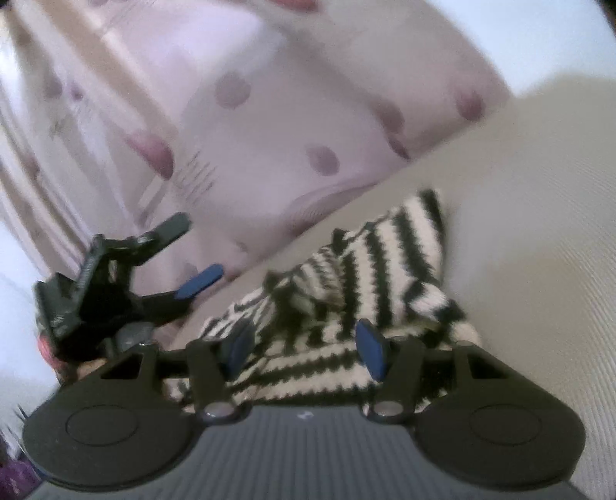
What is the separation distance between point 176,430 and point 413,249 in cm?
25.9

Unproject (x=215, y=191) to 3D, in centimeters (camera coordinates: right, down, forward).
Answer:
(-18.7, -13.3, 58.3)

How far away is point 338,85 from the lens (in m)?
0.456

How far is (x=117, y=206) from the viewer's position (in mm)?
716

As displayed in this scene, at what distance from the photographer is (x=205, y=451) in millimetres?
42

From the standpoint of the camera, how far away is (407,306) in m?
0.215

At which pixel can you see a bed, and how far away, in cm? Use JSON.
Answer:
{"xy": [539, 231], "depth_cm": 17.4}

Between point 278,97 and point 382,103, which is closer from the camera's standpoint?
point 382,103

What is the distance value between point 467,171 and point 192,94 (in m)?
0.528

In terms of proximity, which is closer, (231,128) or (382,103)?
(382,103)

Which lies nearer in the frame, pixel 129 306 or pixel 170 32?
pixel 129 306

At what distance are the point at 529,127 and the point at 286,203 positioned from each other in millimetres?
485

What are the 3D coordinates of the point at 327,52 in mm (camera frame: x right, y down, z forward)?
(38, -326, 383)

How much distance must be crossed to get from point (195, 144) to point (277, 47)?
256mm

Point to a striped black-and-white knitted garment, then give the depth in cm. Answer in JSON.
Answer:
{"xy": [385, 262], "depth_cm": 29.3}

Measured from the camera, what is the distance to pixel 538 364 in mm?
110

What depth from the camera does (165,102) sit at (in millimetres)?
487

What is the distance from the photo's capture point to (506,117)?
34.8 cm

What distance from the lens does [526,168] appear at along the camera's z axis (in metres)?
0.238
